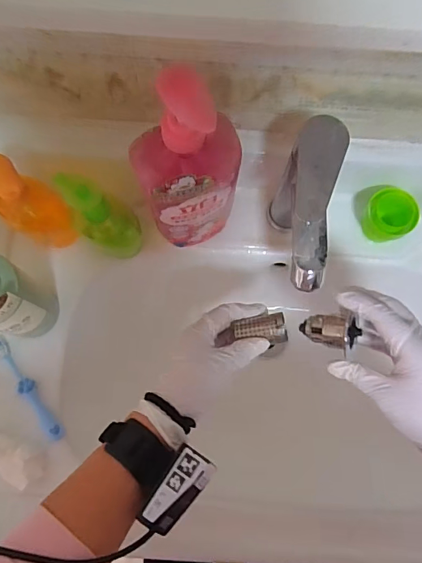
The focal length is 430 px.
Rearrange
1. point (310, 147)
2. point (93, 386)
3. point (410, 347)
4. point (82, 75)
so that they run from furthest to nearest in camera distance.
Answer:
point (93, 386), point (82, 75), point (310, 147), point (410, 347)

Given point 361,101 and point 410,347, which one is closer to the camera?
point 410,347

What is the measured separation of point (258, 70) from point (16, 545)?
442 mm

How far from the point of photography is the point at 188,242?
52.7 centimetres

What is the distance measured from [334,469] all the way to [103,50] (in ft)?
1.950

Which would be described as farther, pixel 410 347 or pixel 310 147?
pixel 310 147

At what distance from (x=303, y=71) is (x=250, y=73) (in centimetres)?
4.8

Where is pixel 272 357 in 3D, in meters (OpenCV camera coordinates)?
(0.097, 0.118, 0.669)

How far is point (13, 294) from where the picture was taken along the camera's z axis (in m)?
0.380

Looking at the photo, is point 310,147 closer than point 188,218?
Yes

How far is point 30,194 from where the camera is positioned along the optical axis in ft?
1.475

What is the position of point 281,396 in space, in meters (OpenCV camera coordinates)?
(0.108, 0.176, 0.656)

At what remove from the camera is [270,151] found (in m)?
0.513

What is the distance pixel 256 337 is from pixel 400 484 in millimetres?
334

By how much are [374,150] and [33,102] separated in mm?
390

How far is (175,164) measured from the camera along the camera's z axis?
37.6cm

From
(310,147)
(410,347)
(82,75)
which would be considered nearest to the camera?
(410,347)

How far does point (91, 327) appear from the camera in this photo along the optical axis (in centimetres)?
55.6

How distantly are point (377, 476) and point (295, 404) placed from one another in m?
0.145

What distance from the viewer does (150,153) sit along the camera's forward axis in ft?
1.246

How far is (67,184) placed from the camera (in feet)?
1.308

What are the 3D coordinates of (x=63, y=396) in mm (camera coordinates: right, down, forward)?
(-181, 141, 524)

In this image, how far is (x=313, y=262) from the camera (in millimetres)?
421
